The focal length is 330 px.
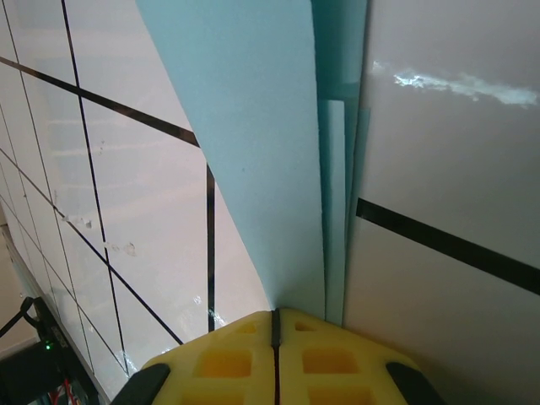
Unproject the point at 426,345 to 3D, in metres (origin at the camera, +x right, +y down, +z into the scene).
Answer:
(0.031, 0.028, 0.066)

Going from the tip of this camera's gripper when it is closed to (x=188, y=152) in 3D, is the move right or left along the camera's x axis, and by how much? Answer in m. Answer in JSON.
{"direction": "left", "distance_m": 0.028}

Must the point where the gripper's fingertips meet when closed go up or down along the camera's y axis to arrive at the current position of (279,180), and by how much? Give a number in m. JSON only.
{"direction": "up", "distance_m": 0.040}

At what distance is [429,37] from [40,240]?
1.337ft

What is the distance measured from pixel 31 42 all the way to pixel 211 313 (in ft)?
0.587

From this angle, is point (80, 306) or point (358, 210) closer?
point (358, 210)

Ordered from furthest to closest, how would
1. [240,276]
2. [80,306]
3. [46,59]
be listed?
1. [80,306]
2. [46,59]
3. [240,276]

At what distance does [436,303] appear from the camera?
0.062m

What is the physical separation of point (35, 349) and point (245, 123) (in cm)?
47.9

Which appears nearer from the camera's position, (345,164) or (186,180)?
(345,164)

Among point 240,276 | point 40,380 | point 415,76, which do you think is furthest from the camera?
point 40,380

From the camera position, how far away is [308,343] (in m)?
0.071

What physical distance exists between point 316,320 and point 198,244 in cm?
5.3

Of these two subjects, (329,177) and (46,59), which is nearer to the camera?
(329,177)

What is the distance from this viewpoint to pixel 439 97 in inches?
2.03

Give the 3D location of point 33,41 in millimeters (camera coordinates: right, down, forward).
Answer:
(-129, -90, 180)

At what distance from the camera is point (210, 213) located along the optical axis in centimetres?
10.6

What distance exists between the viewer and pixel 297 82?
0.214 feet

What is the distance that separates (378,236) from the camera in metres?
0.066

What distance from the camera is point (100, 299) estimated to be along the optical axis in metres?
0.239

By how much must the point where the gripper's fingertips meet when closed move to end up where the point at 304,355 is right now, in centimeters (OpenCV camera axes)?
(0.5, -0.4, -2.5)

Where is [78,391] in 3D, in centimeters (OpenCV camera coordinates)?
(-23.3, 22.5, 40.1)

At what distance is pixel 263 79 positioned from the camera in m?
0.070

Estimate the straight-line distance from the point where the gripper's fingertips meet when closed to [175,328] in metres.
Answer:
0.080

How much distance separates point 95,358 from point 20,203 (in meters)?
0.193

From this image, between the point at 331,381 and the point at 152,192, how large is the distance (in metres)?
0.099

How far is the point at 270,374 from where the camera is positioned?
6.1 centimetres
